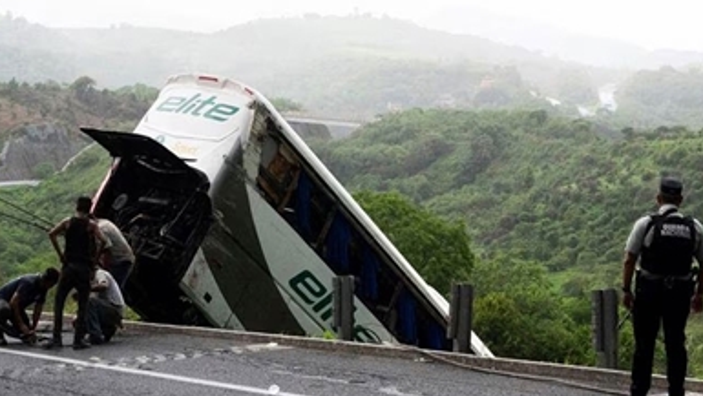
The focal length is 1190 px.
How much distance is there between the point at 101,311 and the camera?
44.2ft

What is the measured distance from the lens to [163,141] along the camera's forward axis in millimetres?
16788

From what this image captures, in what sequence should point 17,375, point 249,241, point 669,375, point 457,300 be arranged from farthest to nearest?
1. point 249,241
2. point 457,300
3. point 17,375
4. point 669,375

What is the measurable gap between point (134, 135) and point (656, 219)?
8821mm

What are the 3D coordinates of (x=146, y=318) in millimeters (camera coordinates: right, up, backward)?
(-3026, -1783, -17460)

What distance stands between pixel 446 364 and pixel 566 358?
3030 cm

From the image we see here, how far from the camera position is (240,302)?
54.3ft

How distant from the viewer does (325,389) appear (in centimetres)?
969

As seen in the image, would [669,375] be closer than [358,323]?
Yes

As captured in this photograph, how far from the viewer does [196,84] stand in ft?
57.9

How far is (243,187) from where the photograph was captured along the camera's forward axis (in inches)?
633

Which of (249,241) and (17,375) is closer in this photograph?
(17,375)

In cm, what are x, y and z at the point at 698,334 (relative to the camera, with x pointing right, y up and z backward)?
(1586, -626, -5507)

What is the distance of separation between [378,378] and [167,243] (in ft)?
21.3

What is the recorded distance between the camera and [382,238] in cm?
1719

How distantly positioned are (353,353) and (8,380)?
147 inches

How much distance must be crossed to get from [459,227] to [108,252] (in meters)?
39.6

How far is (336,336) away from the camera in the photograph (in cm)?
1491

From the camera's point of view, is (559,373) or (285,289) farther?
(285,289)

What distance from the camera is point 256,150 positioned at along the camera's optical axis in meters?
16.3

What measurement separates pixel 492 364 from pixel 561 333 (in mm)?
33577

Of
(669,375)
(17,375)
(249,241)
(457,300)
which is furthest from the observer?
(249,241)

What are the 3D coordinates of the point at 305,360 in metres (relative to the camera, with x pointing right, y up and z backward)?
(-0.45, -1.61, -11.73)
